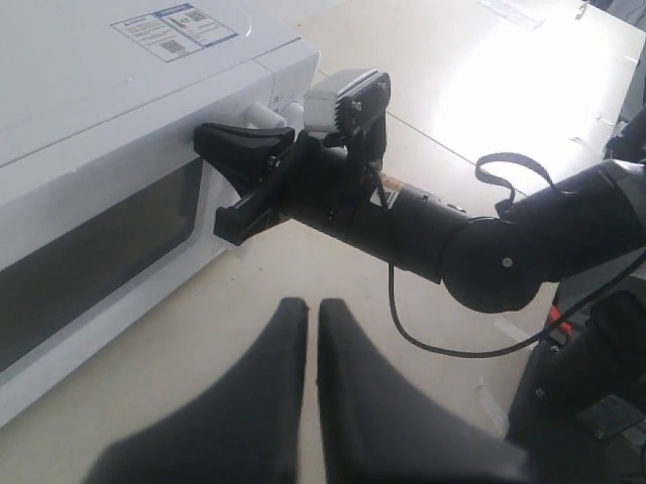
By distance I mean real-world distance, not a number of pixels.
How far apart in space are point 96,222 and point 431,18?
1.193 m

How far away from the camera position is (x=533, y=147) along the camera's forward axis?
99.5 cm

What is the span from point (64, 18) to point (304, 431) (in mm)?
430

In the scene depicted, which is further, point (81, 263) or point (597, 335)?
point (597, 335)

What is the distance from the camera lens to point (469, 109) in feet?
3.386

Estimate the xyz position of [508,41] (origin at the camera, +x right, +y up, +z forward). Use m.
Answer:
(0.501, 0.477, 1.342)

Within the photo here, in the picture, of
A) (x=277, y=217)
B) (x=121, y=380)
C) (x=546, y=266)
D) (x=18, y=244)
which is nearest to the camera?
(x=18, y=244)

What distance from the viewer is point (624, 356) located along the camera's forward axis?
49.2 centimetres

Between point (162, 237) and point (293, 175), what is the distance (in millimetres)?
144

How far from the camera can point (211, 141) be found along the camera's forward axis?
0.378 m

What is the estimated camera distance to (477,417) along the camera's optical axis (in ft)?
1.824

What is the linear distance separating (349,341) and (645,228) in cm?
30.2

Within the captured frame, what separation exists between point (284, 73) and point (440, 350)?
0.370 meters

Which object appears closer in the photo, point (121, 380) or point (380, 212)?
point (380, 212)

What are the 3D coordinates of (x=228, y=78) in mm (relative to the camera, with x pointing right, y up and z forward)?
(-76, 117, 412)

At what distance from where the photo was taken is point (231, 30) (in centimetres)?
46.1

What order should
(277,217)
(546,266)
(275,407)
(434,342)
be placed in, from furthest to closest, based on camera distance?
(434,342) > (277,217) > (546,266) > (275,407)

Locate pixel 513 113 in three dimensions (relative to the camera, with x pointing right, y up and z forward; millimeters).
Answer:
(412, 228, 1072)

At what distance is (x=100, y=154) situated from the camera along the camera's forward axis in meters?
0.318

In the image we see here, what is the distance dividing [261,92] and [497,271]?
0.244 m

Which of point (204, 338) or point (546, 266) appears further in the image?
point (204, 338)

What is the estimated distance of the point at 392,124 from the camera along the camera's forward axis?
0.917m

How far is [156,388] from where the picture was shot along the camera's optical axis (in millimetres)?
487
